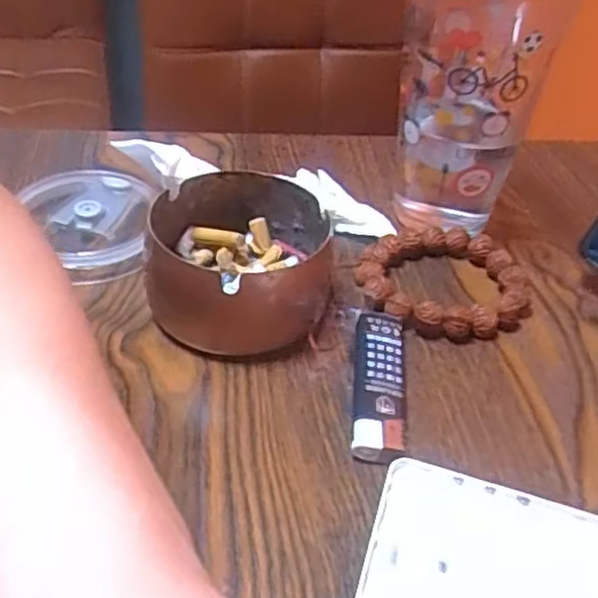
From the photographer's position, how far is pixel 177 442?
286 millimetres

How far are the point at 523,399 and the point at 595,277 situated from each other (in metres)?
0.111

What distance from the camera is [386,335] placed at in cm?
32.2

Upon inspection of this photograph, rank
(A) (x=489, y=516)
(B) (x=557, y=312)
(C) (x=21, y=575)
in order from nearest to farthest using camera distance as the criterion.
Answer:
(C) (x=21, y=575) < (A) (x=489, y=516) < (B) (x=557, y=312)

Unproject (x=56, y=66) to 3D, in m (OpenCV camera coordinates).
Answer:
(-0.437, -0.421, 1.269)

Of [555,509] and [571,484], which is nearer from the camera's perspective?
[555,509]

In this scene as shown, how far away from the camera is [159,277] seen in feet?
1.019

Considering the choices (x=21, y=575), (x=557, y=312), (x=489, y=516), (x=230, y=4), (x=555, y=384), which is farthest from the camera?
(x=230, y=4)

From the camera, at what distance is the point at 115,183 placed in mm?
398

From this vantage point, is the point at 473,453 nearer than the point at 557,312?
Yes

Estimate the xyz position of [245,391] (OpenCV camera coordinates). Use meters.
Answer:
(-0.023, 0.040, 0.307)

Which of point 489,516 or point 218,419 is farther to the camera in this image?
point 218,419

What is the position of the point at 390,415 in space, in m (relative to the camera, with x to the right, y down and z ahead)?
(0.038, 0.048, 0.288)

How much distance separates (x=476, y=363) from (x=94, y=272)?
19.4 cm

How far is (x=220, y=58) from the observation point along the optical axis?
99.4 cm

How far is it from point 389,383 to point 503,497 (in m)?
0.068

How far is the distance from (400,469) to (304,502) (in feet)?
0.128

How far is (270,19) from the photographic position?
1.135m

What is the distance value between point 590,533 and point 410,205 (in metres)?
0.231

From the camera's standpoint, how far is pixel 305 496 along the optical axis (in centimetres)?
26.9

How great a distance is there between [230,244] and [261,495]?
130mm

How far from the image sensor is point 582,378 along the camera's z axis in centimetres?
33.0

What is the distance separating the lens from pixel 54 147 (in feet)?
1.539
